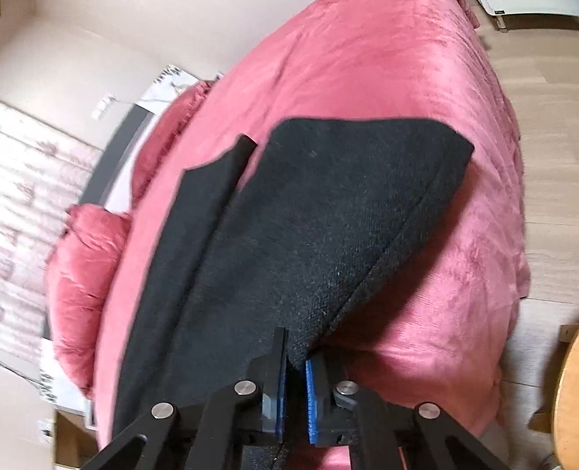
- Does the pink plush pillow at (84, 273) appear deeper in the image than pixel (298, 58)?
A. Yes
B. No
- A. Yes
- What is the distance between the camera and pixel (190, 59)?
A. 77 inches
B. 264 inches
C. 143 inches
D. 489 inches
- A. 77 inches
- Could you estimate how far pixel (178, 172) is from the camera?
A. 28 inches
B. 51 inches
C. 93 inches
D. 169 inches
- A. 28 inches
